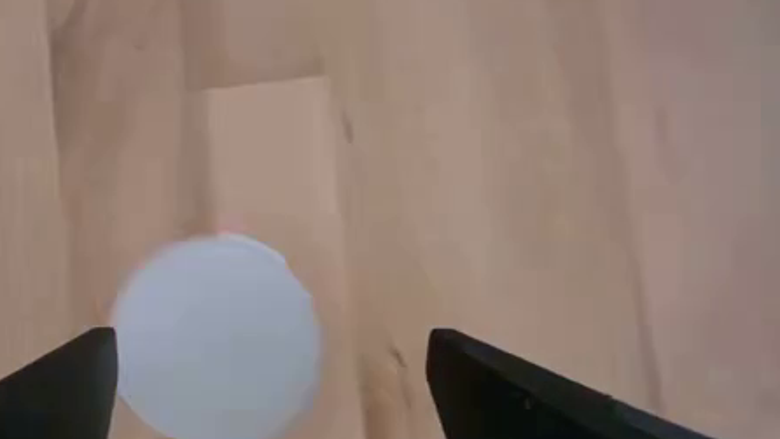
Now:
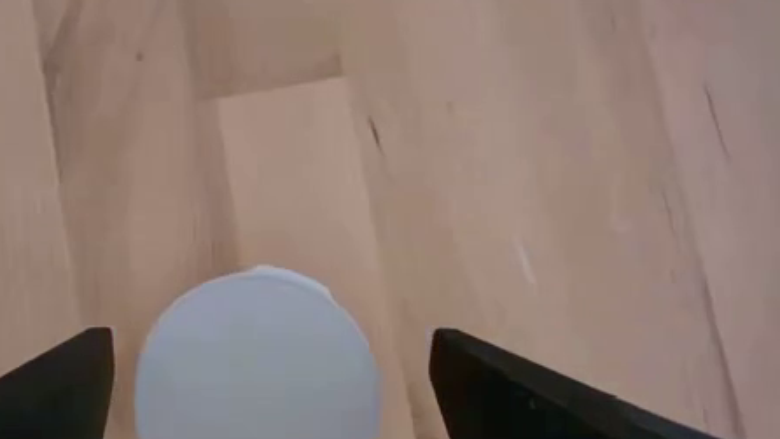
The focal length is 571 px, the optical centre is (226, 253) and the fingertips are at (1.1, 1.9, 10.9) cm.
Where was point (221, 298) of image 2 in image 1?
[190, 263]
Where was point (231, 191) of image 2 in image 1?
[214, 175]
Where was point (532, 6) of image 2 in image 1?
[504, 20]
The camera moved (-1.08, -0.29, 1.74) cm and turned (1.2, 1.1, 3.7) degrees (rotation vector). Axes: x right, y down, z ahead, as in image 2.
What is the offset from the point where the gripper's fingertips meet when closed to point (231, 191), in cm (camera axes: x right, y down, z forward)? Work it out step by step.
Same point in image 1: (214, 175)
Lens distortion: small
Without the rotation = (214, 175) rotated by (-1.2, -1.1, -3.7) degrees = (198, 188)
Parallax in x = 198 - 231 = -33 px
Pixels from centre = 198 - 226 = -28 px
Depth = (focal length * move right - pixels from centre * move ahead) / parallax = (571 * (-1.08) - (-28) * 1.74) / (-33) = (-616.68 - (-48.72)) / (-33) = -567.96 / (-33) = 17.2 cm
Right of the camera = (x - centre x) * depth / focal length = (231 - 226) * 17.2 / 571 = 0.2 cm
Down from the camera = (y - centre y) * depth / focal length = (191 - 253) * 17.2 / 571 = -1.9 cm
Offset = (right, down, depth) - fingertips = (0.2, -1.9, 17.2) - (1.1, 1.9, 10.9) = (-0.9, -3.8, 6.3) cm
Between the fingers? no
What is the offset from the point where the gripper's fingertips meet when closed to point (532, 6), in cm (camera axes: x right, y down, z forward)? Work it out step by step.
Same point in image 1: (504, 20)
Lens distortion: small
Without the rotation = (504, 20) rotated by (-1.2, -1.1, -3.7) degrees = (473, 19)
Parallax in x = 473 - 532 = -59 px
Pixels from centre = 473 - 226 = 247 px
Depth = (focal length * move right - pixels from centre * move ahead) / parallax = (571 * (-1.08) - 247 * 1.74) / (-59) = (-616.68 - 429.78) / (-59) = -1046.46 / (-59) = 17.7 cm
Right of the camera ~ 9.6 cm
Down from the camera ~ -7.8 cm
Offset = (right, down, depth) - fingertips = (9.6, -7.8, 17.7) - (1.1, 1.9, 10.9) = (8.5, -9.7, 6.8) cm
Between the fingers? no
